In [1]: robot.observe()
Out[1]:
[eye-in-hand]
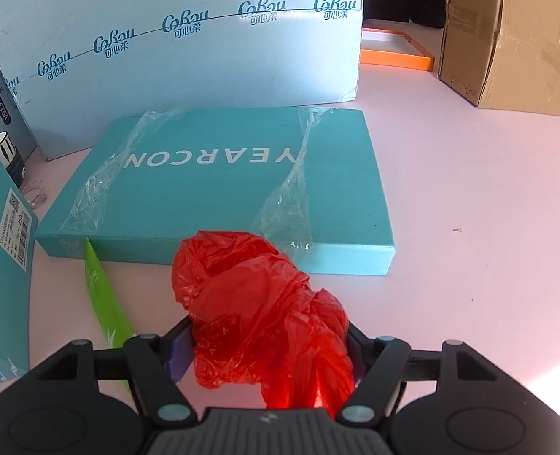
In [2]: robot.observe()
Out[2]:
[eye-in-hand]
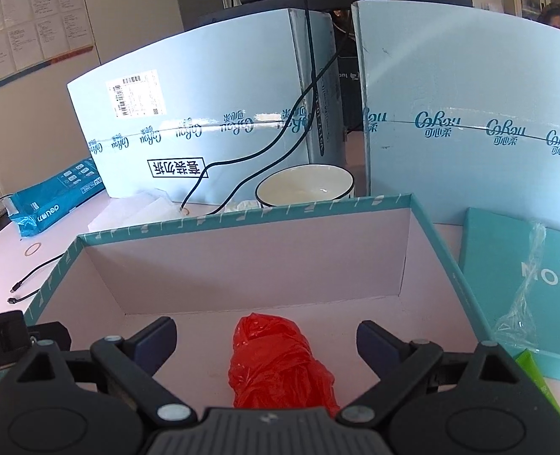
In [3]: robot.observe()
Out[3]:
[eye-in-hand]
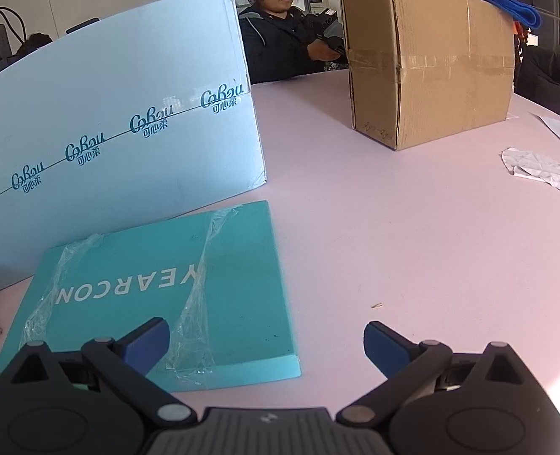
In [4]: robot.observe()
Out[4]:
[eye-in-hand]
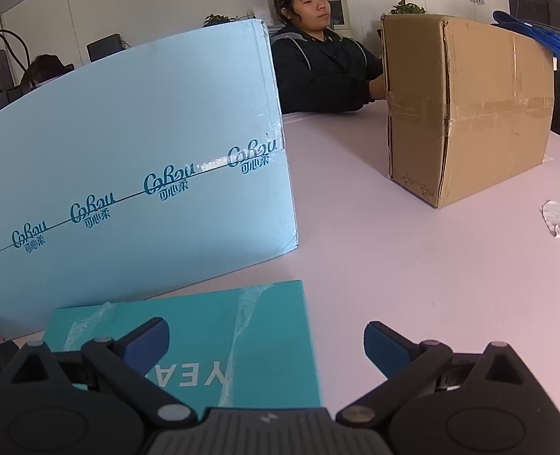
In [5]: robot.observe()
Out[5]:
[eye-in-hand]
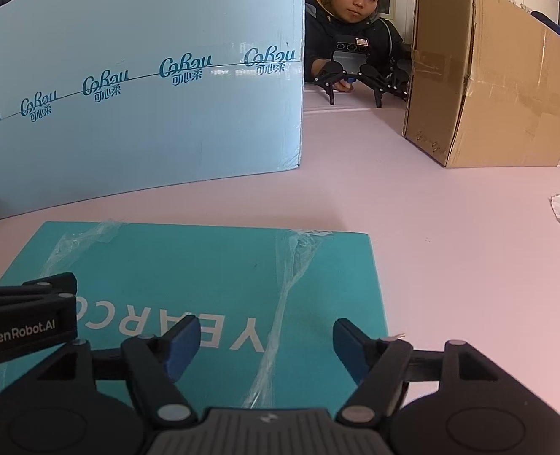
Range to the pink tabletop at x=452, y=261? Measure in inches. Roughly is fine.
10 inches.
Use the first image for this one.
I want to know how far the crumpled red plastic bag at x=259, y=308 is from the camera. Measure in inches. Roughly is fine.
4 inches.
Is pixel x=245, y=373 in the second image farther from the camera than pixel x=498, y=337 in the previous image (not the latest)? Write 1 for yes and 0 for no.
0
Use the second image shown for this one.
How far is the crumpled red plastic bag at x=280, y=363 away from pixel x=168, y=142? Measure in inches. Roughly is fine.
15 inches.
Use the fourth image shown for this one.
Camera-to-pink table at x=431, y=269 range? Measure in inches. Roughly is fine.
13 inches.
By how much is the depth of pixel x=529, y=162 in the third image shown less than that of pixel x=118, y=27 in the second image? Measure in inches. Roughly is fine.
56 inches.
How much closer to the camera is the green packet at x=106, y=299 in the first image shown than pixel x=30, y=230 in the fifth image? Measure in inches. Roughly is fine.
4 inches.
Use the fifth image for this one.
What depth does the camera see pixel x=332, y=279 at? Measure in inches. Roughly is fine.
7 inches.
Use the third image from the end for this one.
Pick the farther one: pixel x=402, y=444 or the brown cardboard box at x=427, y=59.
The brown cardboard box at x=427, y=59.
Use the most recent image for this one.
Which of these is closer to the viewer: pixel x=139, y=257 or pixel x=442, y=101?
Pixel x=139, y=257.
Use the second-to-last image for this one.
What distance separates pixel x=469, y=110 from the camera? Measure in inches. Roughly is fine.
14 inches.
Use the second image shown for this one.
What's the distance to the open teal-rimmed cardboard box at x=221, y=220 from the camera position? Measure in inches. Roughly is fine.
10 inches.
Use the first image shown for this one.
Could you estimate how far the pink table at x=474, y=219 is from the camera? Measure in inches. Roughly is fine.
10 inches.
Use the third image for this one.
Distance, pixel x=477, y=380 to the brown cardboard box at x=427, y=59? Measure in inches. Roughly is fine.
19 inches.
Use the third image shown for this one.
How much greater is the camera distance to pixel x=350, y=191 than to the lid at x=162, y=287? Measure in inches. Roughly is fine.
5 inches.
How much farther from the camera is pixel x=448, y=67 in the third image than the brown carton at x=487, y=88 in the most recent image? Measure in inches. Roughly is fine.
3 inches.
